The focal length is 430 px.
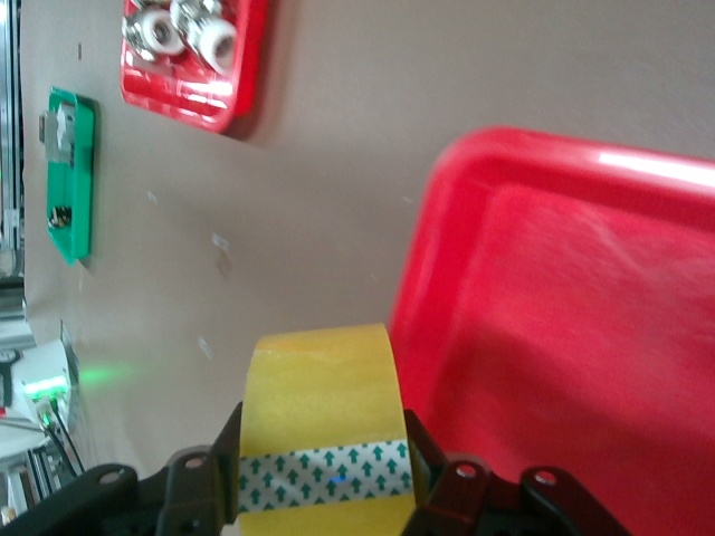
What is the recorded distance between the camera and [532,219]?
0.727 ft

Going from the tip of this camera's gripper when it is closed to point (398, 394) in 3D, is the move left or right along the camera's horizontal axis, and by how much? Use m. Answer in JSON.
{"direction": "right", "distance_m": 0.022}

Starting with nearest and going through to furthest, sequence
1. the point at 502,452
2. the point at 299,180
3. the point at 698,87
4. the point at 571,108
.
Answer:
the point at 698,87 < the point at 571,108 < the point at 502,452 < the point at 299,180

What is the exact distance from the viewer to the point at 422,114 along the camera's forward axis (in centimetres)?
26.8

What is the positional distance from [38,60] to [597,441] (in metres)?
1.488

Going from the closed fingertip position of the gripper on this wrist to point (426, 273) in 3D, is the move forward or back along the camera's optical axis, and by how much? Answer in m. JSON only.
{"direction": "forward", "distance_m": 0.072}

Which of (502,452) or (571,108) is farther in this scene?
(502,452)

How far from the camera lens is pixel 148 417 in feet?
2.166

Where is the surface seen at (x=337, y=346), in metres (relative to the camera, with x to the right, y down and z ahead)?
(-0.008, 0.027, 0.152)

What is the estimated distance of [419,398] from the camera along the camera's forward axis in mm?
269

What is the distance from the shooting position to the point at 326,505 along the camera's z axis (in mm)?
120

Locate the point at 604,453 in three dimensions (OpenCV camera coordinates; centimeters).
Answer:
(11.6, 8.7, 20.3)

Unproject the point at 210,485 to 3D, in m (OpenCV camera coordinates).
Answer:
(-0.037, 0.053, 0.106)

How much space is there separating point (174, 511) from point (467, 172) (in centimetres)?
18.6

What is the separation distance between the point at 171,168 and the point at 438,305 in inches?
17.40

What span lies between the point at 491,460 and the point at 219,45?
382mm

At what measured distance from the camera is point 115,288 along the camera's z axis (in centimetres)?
74.5

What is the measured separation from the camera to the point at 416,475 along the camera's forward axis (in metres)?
0.111

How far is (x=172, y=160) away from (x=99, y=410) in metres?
0.610

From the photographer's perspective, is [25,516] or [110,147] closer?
[25,516]

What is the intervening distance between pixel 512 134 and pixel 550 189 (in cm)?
3.4

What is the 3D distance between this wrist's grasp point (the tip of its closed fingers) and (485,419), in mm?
120

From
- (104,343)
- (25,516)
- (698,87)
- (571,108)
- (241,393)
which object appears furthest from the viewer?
(104,343)

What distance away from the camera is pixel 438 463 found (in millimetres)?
115

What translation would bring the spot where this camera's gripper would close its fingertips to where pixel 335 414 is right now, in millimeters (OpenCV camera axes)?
(3, -16, -35)

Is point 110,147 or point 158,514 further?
point 110,147

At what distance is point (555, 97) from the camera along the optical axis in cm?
21.1
